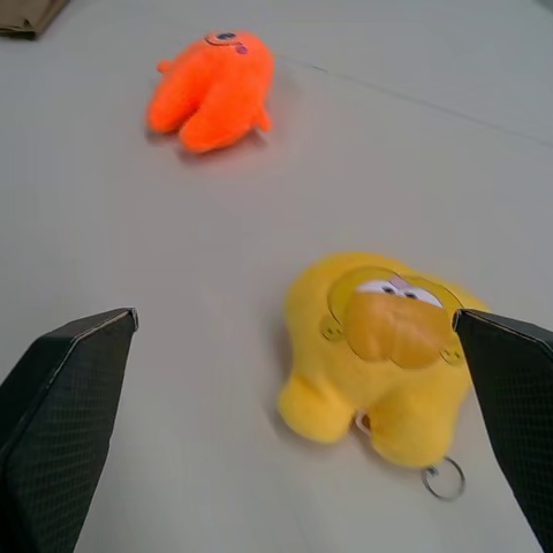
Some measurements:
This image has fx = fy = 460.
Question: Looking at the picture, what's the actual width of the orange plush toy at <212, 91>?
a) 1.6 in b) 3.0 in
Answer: b) 3.0 in

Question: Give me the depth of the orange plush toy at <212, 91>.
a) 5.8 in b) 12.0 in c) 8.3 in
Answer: b) 12.0 in

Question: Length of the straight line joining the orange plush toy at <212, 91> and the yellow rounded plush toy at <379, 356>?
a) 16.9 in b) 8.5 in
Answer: b) 8.5 in

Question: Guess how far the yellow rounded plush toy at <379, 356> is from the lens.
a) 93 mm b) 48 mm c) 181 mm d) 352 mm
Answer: c) 181 mm

